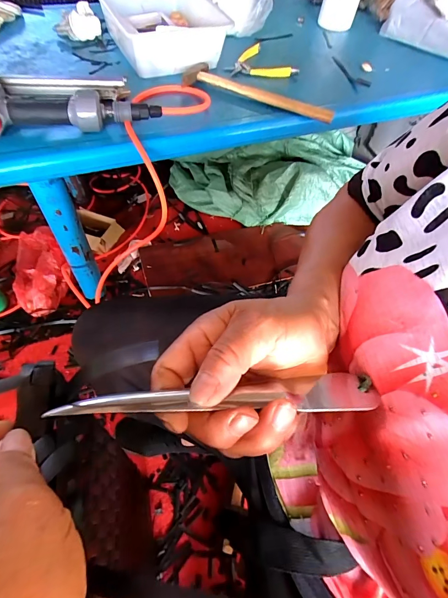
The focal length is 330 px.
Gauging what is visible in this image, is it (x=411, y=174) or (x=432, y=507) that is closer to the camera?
(x=432, y=507)

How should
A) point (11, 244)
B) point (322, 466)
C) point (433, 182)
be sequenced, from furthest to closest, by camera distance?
point (11, 244)
point (322, 466)
point (433, 182)

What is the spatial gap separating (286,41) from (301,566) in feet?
3.06

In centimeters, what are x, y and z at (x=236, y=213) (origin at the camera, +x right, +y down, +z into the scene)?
(3.7, -28.5, 106.9)

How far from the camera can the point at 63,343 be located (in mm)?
807

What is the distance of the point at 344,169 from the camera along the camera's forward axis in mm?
1042

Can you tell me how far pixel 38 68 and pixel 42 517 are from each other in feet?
2.50

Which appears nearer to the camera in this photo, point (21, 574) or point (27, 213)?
point (21, 574)

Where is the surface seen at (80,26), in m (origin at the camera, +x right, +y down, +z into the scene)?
(-0.304, -0.577, 0.642)

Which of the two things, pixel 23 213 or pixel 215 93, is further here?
pixel 23 213

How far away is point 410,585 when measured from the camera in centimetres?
18.4

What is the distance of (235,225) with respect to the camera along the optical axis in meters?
1.14

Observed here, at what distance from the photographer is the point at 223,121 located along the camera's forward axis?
1.775 feet

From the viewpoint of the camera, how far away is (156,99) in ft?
1.88

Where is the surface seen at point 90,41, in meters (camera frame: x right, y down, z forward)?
(-0.288, -0.556, 0.657)

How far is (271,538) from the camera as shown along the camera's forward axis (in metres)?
0.30

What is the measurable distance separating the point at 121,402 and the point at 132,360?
0.23 metres

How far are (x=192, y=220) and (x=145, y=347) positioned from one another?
77.5 centimetres

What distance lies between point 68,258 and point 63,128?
317 millimetres

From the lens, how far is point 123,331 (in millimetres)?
393

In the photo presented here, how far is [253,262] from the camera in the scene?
1.01 m

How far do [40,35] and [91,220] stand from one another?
0.46 m

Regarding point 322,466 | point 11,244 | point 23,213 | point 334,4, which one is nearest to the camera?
point 322,466
